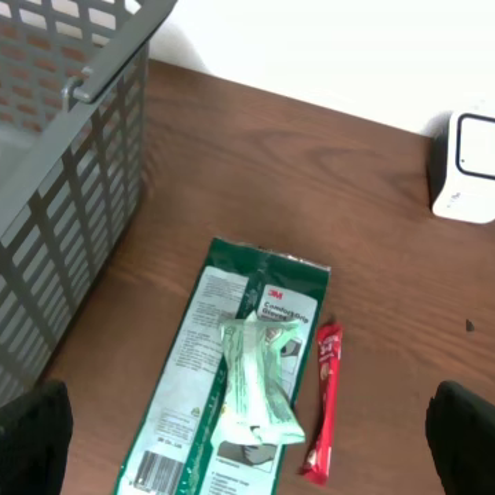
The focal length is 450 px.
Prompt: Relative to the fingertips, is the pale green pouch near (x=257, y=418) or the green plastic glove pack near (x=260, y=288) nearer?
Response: Should be the pale green pouch.

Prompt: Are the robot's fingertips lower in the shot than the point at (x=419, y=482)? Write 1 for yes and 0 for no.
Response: 0.

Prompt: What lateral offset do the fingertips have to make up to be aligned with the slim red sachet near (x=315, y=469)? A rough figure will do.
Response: It comes to 0.06m to the right.

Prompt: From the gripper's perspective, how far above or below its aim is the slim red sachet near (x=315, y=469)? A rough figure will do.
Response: 0.28m down.

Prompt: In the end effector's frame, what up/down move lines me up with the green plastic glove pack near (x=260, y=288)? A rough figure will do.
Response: It's 0.18m down.

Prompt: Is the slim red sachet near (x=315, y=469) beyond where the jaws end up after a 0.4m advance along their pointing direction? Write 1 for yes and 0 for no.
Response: 0

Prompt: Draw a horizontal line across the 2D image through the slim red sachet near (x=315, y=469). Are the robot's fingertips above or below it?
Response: In the 2D image, the robot's fingertips are above the slim red sachet near (x=315, y=469).

